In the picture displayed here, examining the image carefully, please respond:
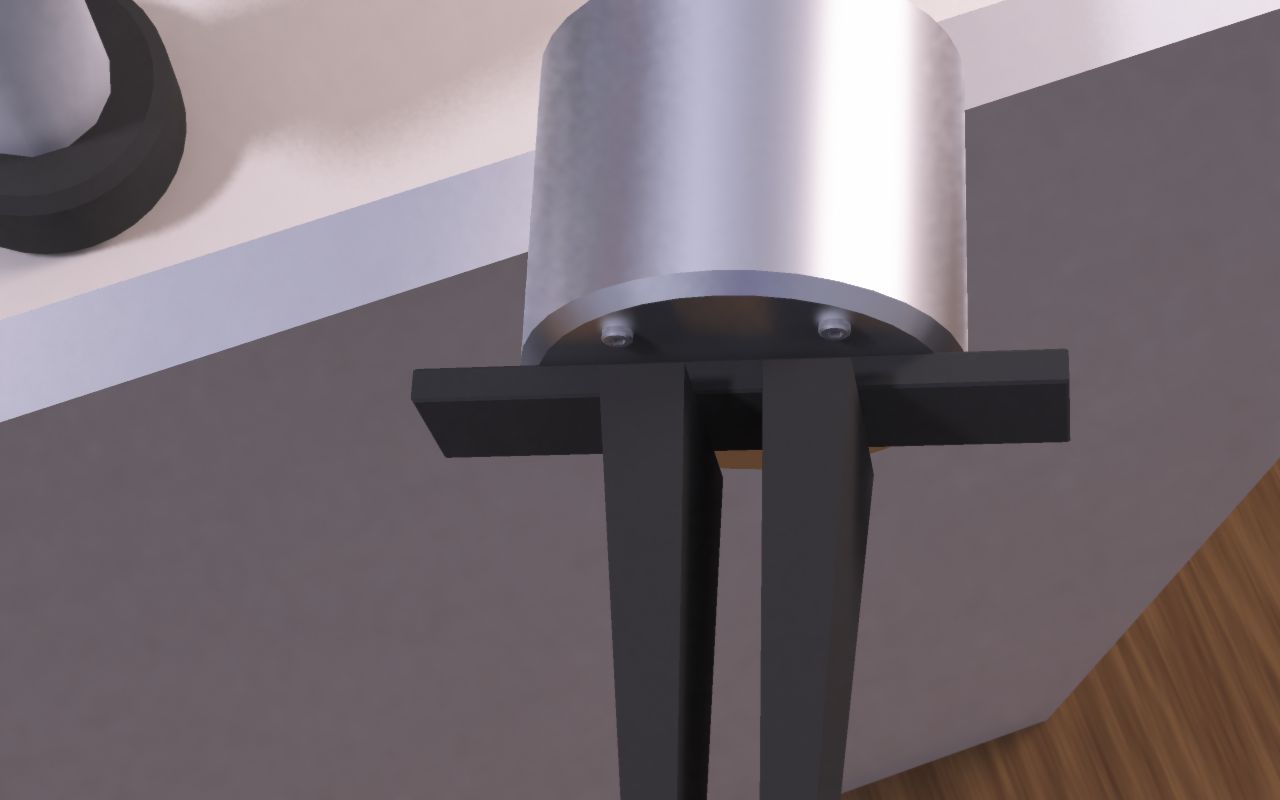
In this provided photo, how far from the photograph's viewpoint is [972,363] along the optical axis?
388mm

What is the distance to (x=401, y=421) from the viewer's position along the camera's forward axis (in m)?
0.551

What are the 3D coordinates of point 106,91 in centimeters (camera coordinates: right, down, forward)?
(-14.2, -8.2, 66.1)

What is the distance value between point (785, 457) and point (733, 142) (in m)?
0.049

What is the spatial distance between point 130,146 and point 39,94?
0.121ft

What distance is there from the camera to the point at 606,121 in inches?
15.52

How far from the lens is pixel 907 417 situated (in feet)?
1.308

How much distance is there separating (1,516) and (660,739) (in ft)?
0.674

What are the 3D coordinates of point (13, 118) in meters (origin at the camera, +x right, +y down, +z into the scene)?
(-0.160, -0.072, 0.635)

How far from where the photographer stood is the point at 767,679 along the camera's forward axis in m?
0.366

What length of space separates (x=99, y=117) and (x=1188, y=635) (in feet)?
3.048

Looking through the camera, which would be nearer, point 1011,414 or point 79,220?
point 1011,414

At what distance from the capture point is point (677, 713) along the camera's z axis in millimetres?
367

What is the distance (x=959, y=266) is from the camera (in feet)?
1.312

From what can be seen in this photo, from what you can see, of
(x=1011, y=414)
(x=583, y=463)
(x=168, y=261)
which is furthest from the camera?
(x=168, y=261)

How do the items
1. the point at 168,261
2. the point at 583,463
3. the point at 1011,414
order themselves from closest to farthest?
the point at 1011,414, the point at 583,463, the point at 168,261

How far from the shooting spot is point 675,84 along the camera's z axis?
39.0cm

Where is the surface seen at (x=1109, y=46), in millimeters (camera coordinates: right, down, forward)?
(95, -71, 500)

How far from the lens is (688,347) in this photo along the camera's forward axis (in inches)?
15.44

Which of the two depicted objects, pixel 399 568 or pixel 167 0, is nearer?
pixel 399 568

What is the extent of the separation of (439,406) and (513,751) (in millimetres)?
565

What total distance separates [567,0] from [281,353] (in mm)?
255
